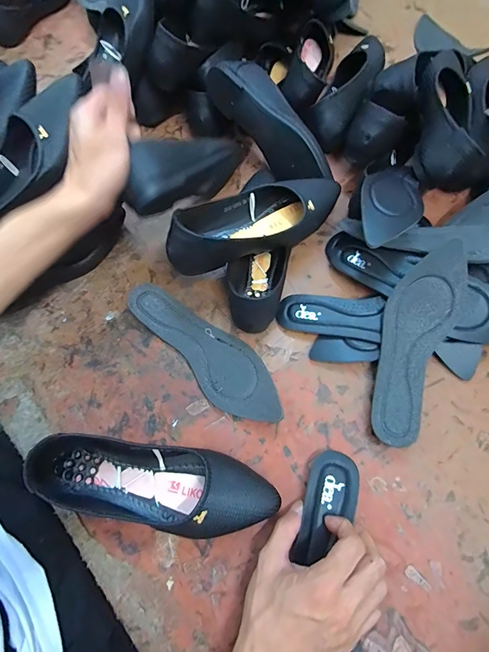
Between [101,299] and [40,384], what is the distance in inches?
5.19

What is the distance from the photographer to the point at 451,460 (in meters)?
0.38

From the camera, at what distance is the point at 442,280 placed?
0.41 meters

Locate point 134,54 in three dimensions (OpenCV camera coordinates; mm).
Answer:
(-162, -399, 512)

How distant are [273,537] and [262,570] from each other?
2.8 centimetres

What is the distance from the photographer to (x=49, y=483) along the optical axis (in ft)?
1.21

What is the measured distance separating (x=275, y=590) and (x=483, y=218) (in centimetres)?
48.7

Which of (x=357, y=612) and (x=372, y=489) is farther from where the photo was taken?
(x=372, y=489)

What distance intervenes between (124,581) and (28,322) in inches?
13.08

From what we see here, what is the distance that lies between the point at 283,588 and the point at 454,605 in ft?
0.59

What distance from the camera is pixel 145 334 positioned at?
1.494ft

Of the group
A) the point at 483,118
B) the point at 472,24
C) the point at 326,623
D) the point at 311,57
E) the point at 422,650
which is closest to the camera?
the point at 326,623

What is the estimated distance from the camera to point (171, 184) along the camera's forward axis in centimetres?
38.9

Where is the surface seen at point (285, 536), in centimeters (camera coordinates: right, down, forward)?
(3.9, 20.2, 33.4)

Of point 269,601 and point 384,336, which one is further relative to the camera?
point 384,336

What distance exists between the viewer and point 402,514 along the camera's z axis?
14.35 inches

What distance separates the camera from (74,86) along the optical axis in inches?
15.11

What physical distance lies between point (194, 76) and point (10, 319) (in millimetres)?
474

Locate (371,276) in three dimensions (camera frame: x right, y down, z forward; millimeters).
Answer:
(164, -64, 450)

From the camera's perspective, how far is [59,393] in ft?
1.40

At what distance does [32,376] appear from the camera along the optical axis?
1.428 ft

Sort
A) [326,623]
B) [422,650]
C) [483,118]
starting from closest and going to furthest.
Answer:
[326,623]
[422,650]
[483,118]

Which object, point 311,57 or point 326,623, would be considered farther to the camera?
point 311,57
